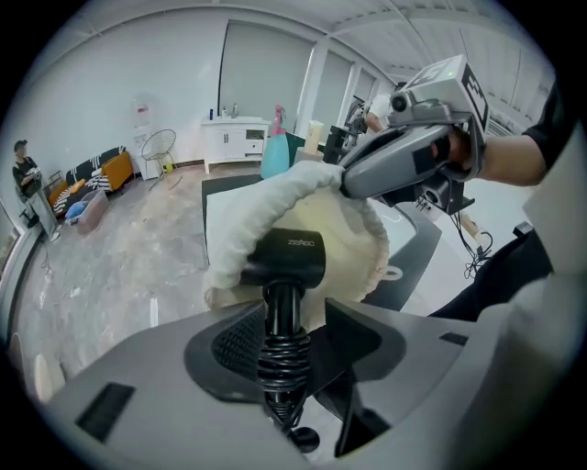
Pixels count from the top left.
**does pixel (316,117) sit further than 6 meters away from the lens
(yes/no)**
no

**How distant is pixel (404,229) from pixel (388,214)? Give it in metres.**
0.074 meters

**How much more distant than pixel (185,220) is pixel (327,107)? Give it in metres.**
1.158 meters

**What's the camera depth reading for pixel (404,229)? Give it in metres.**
0.358 meters

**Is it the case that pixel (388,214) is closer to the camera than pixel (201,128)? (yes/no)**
yes

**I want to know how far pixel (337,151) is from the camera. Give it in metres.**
0.382 meters

